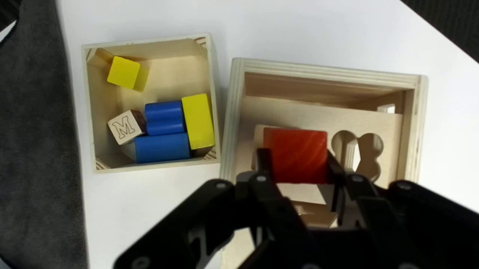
the red block grip opening - 3cm
the red block distance from viewpoint - 15cm
direct distance the shallow wooden tray at (149, 42)–the red block at (299, 149) - 21cm
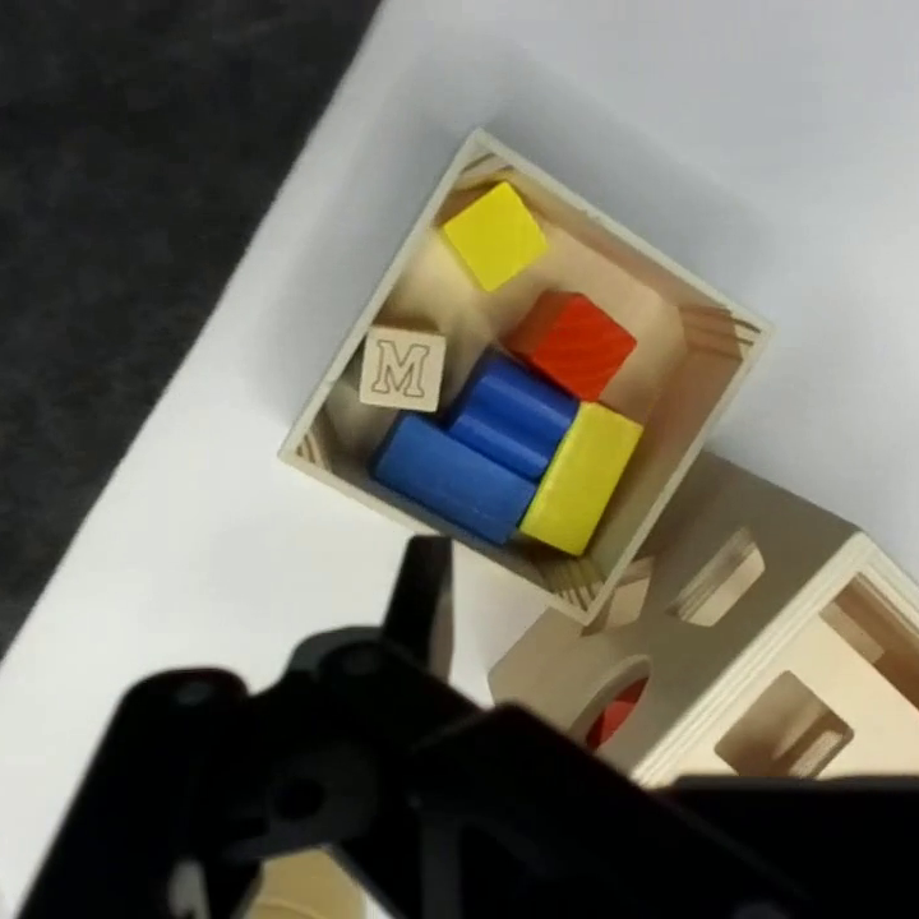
the small plain cube grip opening - 3cm
the red block distance from viewpoint - 34cm
direct distance the red block at (578, 345)–the small plain cube at (401, 368) - 7cm
